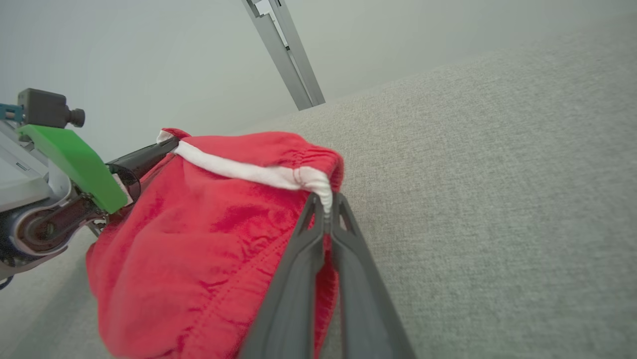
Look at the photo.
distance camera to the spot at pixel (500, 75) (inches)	8
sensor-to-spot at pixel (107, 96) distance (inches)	27
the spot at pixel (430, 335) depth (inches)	4
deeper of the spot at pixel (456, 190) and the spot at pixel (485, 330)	spot at pixel (456, 190)
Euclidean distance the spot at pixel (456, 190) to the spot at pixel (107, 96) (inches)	36
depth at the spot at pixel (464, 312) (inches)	4
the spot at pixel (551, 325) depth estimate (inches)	3
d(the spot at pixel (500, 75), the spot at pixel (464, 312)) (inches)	8
